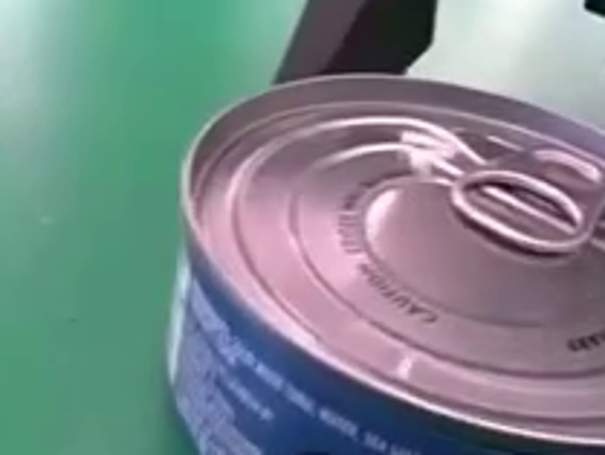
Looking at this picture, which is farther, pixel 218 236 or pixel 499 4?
pixel 499 4

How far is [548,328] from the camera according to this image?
0.364 ft

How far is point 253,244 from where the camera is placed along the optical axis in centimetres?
11.5

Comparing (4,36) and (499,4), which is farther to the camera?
(499,4)

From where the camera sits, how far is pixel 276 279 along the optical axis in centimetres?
11.0

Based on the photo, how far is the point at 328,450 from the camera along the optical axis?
10.5 centimetres

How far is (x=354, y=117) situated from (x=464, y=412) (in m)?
0.057

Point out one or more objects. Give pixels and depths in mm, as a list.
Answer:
- tin (481,334): 108 mm

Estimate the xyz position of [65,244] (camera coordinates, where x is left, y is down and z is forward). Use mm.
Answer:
(45, 3, 176)

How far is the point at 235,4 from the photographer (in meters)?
0.284

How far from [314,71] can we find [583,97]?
127mm

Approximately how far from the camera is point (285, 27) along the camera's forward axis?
0.276m

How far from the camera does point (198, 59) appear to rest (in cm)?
25.0

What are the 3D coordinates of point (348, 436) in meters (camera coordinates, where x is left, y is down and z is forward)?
(-0.005, 0.023, 0.103)

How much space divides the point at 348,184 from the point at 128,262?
6.2 centimetres

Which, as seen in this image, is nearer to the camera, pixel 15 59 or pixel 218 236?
pixel 218 236

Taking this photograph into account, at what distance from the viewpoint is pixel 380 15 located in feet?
0.562

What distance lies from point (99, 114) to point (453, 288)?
4.99 inches
